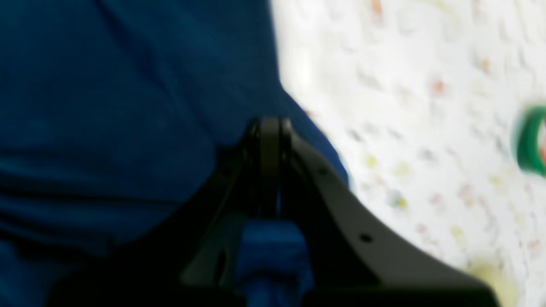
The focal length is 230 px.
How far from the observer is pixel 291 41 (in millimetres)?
144

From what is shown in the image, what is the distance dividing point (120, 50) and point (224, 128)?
0.225ft

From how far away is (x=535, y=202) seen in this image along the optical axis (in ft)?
0.608

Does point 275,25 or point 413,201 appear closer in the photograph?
point 275,25

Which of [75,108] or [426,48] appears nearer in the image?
[75,108]

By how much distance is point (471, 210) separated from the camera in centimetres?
18.3

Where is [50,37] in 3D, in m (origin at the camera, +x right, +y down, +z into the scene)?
(-0.115, -0.060, 0.119)

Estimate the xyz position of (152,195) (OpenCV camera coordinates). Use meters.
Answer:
(-0.072, 0.025, 0.139)

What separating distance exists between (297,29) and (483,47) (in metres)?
0.129

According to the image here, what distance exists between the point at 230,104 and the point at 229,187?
0.073 metres

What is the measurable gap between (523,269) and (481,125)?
0.458 ft

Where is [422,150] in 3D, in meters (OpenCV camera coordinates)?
(0.107, -0.002, 0.168)

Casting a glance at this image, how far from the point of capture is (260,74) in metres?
0.137

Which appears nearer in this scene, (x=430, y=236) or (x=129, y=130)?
(x=129, y=130)

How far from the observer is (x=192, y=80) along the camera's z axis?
13.1cm

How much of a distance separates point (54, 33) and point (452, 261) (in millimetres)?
309

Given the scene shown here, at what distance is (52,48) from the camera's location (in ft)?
0.393

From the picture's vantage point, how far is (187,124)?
136 mm

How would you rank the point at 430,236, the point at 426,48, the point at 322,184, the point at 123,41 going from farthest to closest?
the point at 430,236 > the point at 426,48 > the point at 123,41 > the point at 322,184

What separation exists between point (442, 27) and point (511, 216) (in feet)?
0.526

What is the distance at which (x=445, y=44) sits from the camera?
6.07 inches

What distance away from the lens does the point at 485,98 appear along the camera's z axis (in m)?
0.164

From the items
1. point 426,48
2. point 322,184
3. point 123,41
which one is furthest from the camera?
point 426,48
